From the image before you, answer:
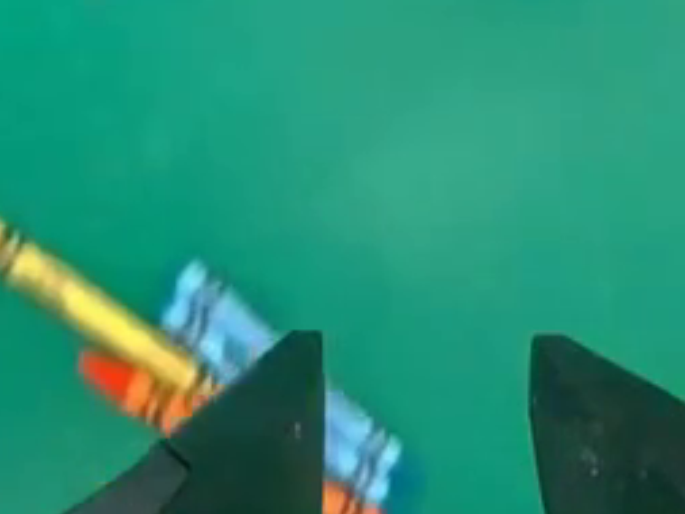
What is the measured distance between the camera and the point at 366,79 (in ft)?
0.791

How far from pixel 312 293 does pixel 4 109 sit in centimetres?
9.3

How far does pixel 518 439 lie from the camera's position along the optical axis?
25.5 cm

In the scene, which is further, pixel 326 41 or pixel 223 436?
pixel 326 41

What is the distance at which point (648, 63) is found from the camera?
258 mm

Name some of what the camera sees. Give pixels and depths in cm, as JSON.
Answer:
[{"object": "yellow crayon", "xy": [63, 290], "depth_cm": 22.4}]

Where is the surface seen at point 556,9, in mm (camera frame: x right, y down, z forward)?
(62, -72, 251)

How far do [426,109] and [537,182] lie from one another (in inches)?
1.54

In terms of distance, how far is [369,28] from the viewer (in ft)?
0.790

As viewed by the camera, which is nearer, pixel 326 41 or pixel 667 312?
pixel 326 41

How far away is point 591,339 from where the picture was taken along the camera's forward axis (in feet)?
0.847

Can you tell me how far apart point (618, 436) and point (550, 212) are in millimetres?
181

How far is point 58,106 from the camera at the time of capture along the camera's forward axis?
0.225 meters

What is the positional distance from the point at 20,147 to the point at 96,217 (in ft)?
0.085

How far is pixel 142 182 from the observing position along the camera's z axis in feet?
0.757

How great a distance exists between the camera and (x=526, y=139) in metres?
0.251

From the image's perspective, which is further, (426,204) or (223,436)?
(426,204)

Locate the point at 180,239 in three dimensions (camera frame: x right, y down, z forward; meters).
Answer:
(-0.043, -0.005, 0.233)
